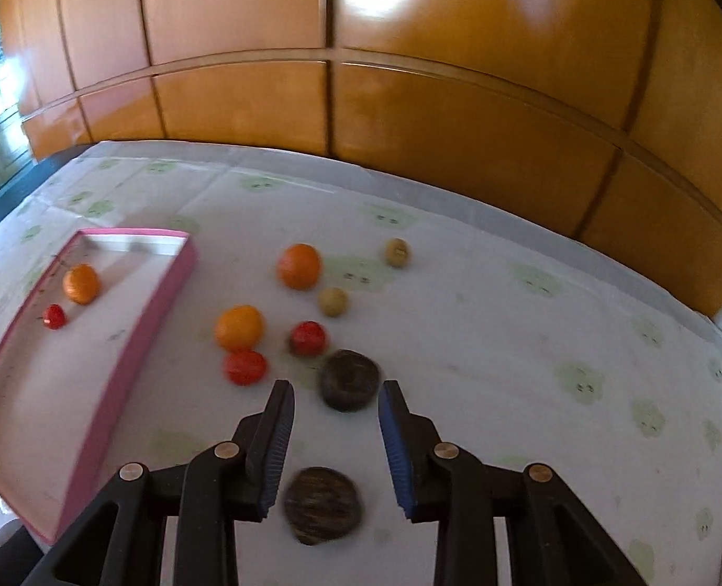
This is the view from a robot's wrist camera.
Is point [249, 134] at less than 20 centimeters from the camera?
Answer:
No.
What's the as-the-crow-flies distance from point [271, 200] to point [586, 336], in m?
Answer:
Approximately 0.375 meters.
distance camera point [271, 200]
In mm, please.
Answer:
Approximately 355 millimeters.
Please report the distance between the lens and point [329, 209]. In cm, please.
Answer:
Approximately 34.8 centimeters.
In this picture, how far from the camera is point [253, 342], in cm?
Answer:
Approximately 22.3 centimeters.
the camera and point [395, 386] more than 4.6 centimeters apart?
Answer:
Yes.
